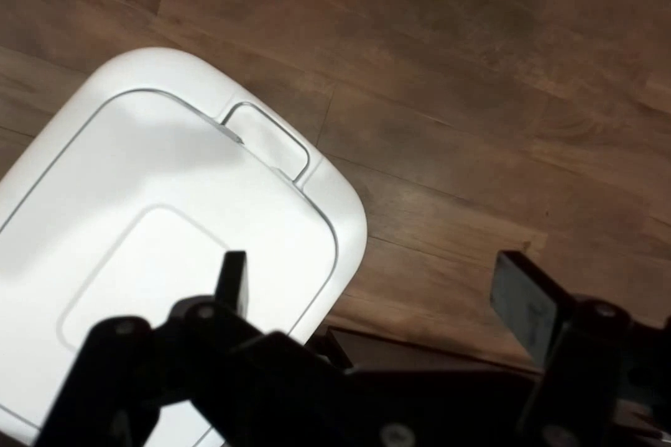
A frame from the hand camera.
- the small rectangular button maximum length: 9 centimetres
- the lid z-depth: 41 centimetres
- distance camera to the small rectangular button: 43 centimetres
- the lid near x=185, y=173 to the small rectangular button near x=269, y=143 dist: 8 centimetres
